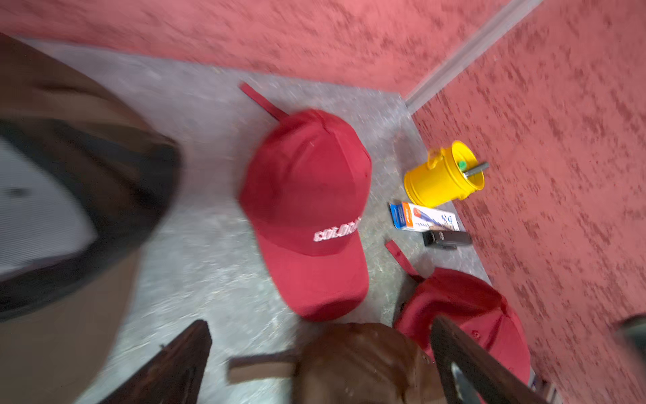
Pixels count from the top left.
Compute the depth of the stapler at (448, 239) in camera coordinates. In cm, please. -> 45.0 cm
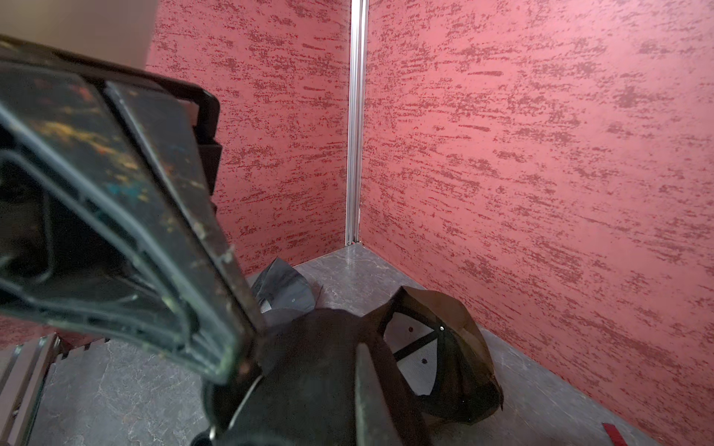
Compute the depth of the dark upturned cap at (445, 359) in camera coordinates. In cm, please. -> 45.5 cm
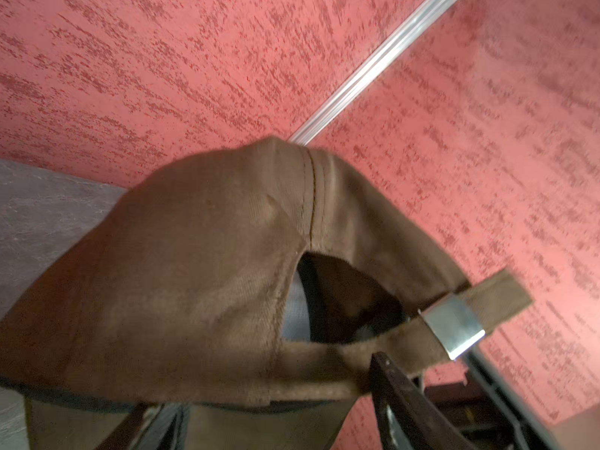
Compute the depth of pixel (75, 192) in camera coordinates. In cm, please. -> 43.1 cm
